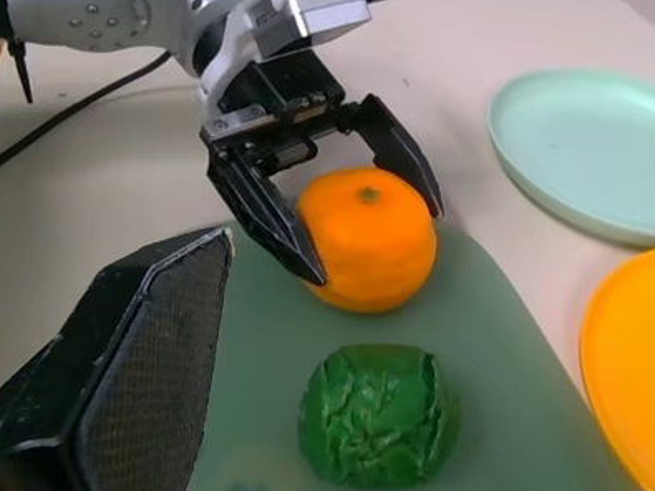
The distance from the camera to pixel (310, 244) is 29.6 cm.
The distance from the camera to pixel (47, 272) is 34.2 cm.
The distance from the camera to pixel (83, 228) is 36.2 cm.
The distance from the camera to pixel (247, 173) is 30.7 cm.
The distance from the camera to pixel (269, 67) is 31.2 cm.
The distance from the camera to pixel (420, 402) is 24.4 cm.
